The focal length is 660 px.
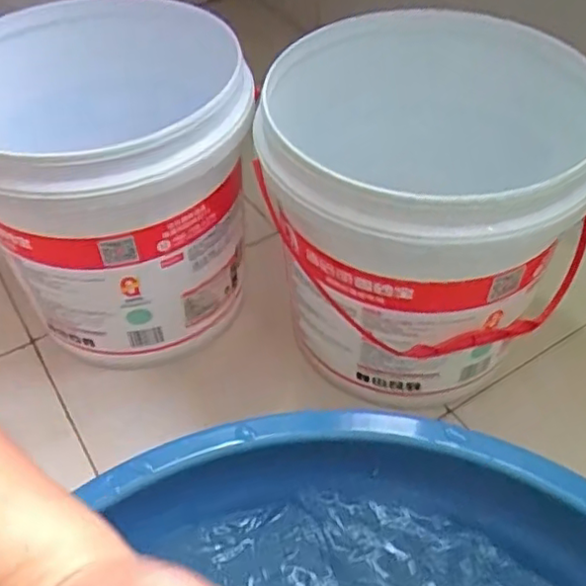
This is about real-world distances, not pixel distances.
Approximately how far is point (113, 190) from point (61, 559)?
13.11 inches

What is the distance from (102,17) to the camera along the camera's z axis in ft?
2.10

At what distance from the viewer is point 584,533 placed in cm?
40.6

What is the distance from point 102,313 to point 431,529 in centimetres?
33.8

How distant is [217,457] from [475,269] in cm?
22.1

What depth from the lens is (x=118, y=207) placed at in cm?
49.2

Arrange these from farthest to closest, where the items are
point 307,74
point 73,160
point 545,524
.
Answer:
1. point 307,74
2. point 73,160
3. point 545,524

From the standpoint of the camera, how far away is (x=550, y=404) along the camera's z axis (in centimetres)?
59.7

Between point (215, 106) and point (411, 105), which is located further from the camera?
point (411, 105)

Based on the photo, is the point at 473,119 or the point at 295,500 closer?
the point at 295,500

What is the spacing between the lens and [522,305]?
0.56m

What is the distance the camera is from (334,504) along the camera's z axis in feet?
1.42

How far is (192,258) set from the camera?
57.5cm

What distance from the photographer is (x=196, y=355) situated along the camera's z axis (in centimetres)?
67.4

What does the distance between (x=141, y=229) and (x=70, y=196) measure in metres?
0.07

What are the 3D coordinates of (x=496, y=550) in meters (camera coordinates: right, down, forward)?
(0.130, 0.165, 0.417)

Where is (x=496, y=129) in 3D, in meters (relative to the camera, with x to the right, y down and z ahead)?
(0.198, -0.158, 0.644)

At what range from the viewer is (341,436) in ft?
1.38

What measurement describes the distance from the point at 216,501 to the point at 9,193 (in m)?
0.27

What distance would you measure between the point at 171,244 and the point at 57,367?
217 millimetres

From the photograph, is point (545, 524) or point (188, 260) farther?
point (188, 260)

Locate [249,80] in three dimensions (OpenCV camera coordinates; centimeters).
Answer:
(-3.5, -17.2, 53.6)

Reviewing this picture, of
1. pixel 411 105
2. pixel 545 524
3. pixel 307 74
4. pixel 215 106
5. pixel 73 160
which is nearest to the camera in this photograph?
pixel 545 524
